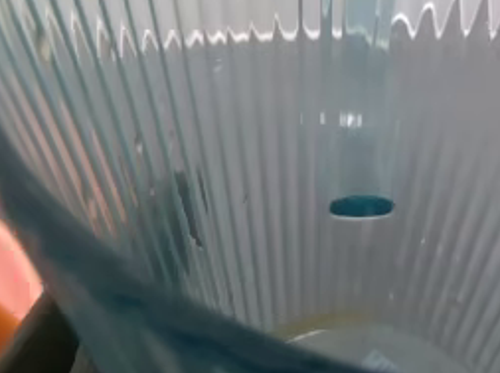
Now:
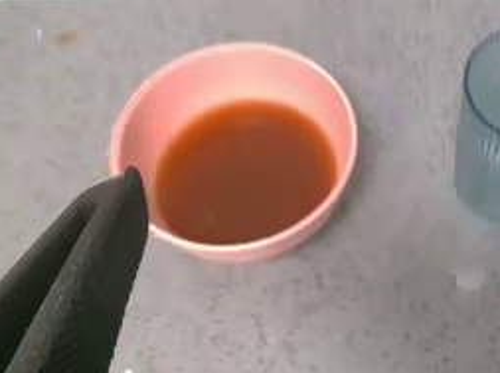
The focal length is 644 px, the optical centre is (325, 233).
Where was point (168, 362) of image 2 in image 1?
out of view
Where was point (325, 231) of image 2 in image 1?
out of view
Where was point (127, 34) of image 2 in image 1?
out of view
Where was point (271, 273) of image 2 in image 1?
out of view
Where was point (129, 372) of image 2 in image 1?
out of view
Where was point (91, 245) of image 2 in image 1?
on the gripper
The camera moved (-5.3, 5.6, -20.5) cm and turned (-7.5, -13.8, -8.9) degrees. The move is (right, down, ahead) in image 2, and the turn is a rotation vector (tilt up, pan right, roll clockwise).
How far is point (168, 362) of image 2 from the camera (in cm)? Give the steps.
In image 1: out of view, so can't triangulate
Estimated depth: about 40.5 cm
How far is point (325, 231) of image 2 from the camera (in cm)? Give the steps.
In image 1: out of view, so can't triangulate
Estimated depth: about 43.7 cm
